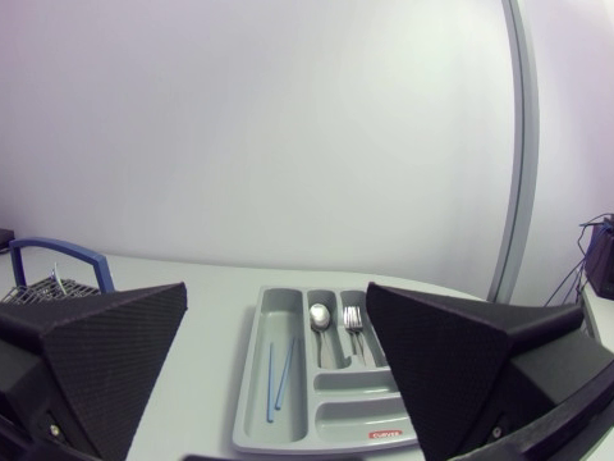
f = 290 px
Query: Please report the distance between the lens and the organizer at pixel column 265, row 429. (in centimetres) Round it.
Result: 30cm
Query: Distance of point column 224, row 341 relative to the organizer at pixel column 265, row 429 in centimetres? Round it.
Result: 21cm
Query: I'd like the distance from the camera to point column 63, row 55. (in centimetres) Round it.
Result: 59cm
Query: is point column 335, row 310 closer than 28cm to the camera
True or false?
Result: false
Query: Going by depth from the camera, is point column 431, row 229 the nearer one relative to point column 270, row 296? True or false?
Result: false
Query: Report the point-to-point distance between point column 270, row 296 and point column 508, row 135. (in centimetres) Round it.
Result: 88cm
